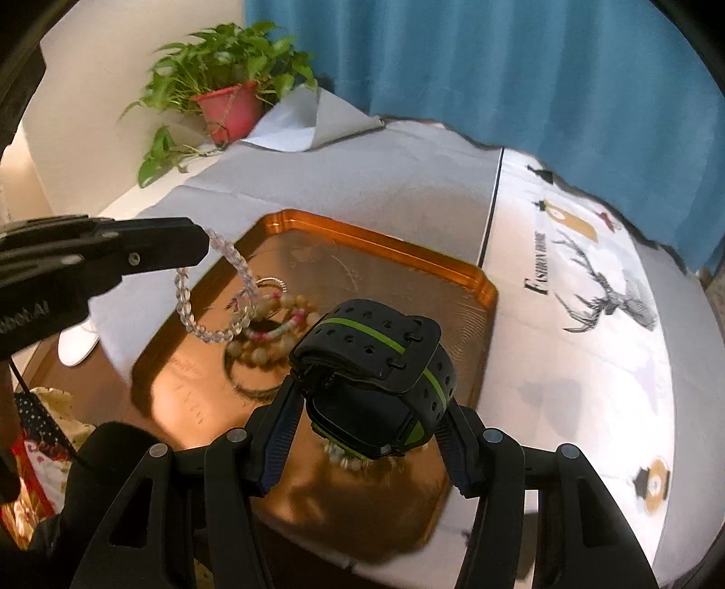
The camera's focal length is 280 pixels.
Prompt: Depth to the point at column 260, row 228, please. Report lengths in millimetres.
Response: 279 millimeters.

Prompt: Out of the point at column 403, row 189 and the point at column 370, row 546, which one is the farther away?
Response: The point at column 403, row 189.

Prompt: distance camera the point at column 482, row 156
Report lengths in millimetres.
Response: 457 millimeters.

Prompt: I'm trying to figure out if the point at column 235, row 150 or the point at column 563, row 345 is closer to the camera. Which?
Response: The point at column 563, row 345.

Prompt: distance camera the point at column 500, row 258
Report lengths in millimetres.
Response: 275 millimeters.

